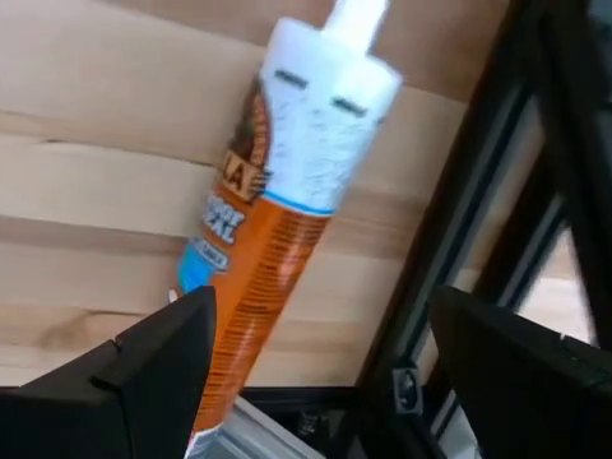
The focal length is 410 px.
Depth comparison between the orange sealant cartridge at (284, 218) and the black frame rail at (538, 219): which is farther?
The black frame rail.
Depth comparison between the spot at (497, 33) and the spot at (444, 304): which is farther?
The spot at (497, 33).
Depth comparison between the spot at (83, 389) and the spot at (463, 64): which is farther?
The spot at (463, 64).
Quick one: depth of the spot at (608, 318)?
Approx. 135 mm.
Camera-to-spot at (365, 96) range?
Approx. 135 mm.
